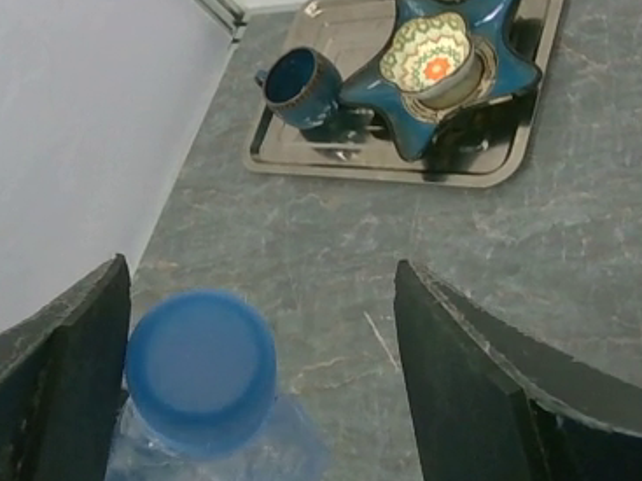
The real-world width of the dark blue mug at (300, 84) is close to nine centimetres.
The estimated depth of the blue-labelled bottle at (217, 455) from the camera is fifteen centimetres.
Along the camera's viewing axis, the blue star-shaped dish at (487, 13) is sixty-seven centimetres out.
